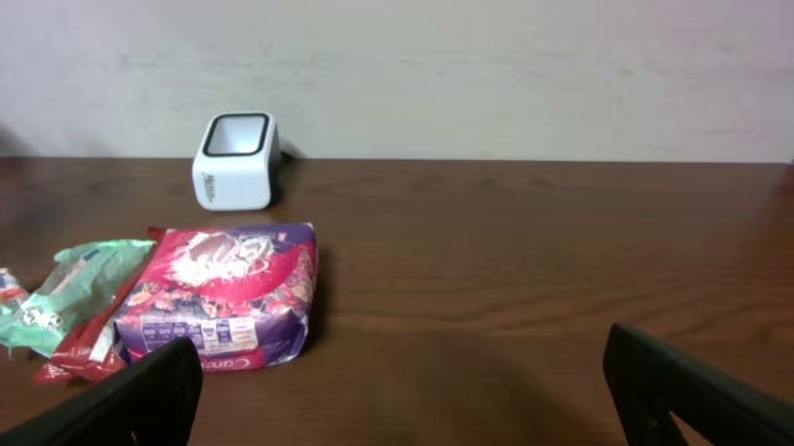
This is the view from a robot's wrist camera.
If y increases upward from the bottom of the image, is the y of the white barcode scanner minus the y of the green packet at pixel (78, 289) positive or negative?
positive
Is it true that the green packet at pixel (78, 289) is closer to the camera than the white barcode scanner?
yes
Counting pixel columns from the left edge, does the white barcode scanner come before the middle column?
yes
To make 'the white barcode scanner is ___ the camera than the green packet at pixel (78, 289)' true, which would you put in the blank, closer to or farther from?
farther from
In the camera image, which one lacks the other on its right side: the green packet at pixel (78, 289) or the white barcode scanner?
the white barcode scanner
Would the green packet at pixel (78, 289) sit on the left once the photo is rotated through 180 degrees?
no
